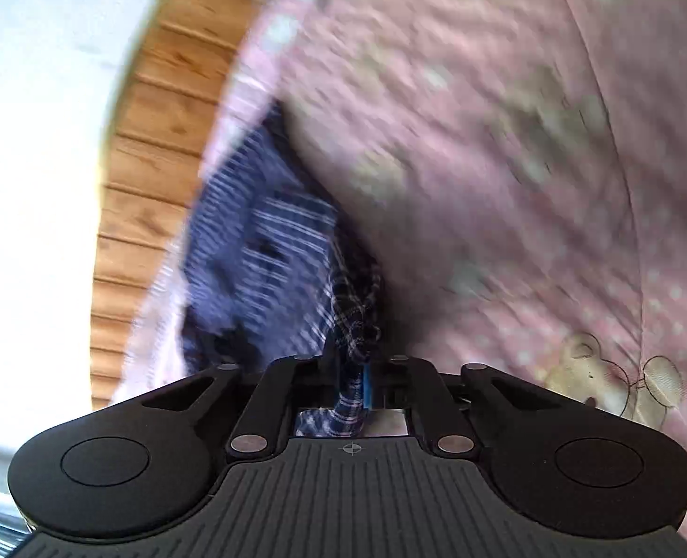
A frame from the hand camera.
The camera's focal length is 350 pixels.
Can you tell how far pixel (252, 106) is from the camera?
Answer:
roughly 43.8 cm
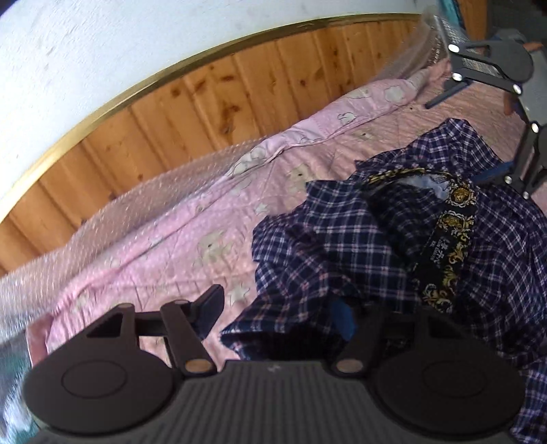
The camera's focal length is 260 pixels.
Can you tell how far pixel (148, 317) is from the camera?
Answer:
roughly 8.2 cm
